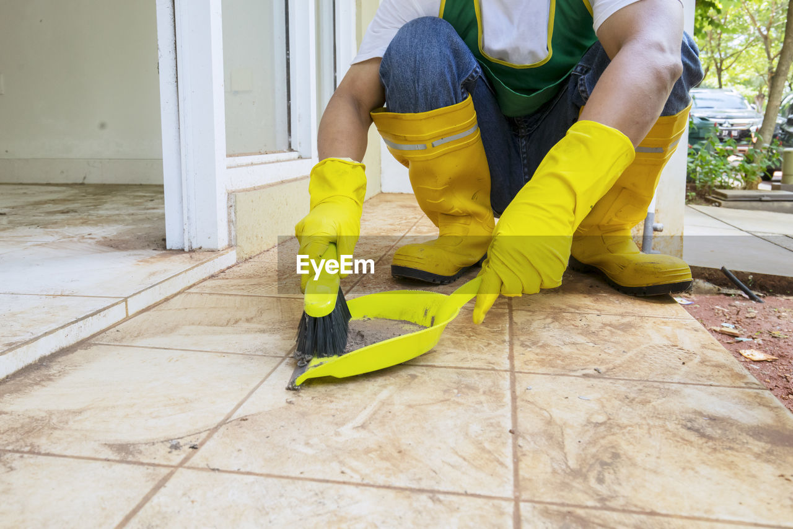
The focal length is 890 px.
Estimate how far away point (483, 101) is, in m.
1.456
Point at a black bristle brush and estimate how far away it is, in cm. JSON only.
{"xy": [321, 319], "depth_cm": 103.7}
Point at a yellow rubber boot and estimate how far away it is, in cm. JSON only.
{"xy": [442, 187], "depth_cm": 147.8}
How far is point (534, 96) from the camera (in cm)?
140.6
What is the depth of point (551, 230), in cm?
107.6
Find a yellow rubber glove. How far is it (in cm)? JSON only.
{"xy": [551, 213], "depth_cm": 107.8}
